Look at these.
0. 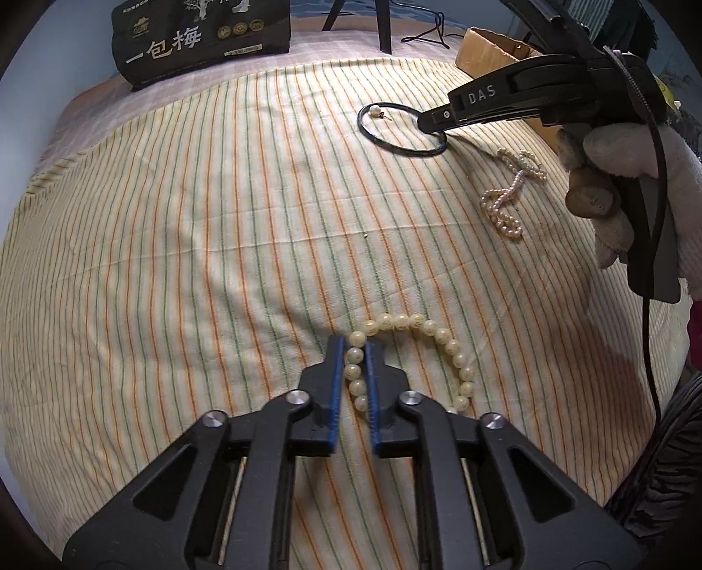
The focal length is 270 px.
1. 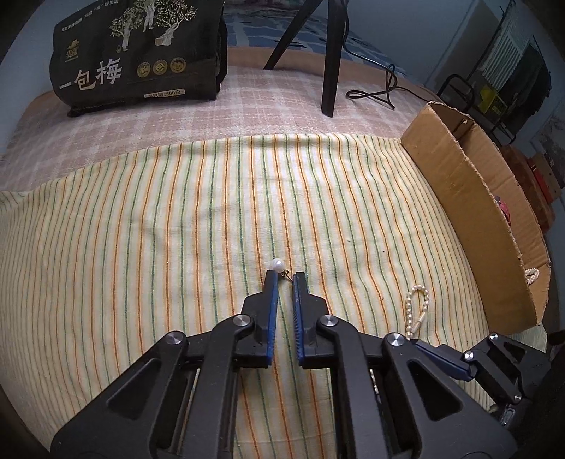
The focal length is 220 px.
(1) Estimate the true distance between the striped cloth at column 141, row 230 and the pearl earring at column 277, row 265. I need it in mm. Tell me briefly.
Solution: The distance is about 90 mm.
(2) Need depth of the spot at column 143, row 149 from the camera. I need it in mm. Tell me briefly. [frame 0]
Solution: 154 mm.
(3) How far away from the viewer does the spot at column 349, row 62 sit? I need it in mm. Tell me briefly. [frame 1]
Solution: Approximately 339 mm.
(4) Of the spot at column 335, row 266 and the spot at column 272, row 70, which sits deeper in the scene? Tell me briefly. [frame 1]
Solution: The spot at column 272, row 70 is the farther one.
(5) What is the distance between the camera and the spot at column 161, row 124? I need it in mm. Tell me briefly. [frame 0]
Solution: Somewhere near 168 mm.
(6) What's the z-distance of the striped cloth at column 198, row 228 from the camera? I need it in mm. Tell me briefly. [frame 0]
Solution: Somewhere near 133 mm.
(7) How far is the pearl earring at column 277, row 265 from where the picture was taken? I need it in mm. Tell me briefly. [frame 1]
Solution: Approximately 124 mm.
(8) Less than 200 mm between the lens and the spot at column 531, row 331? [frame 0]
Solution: Yes
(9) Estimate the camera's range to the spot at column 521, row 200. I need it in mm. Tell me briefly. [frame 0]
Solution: Roughly 164 mm.
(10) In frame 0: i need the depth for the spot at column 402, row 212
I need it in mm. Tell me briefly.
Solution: Maybe 148 mm.
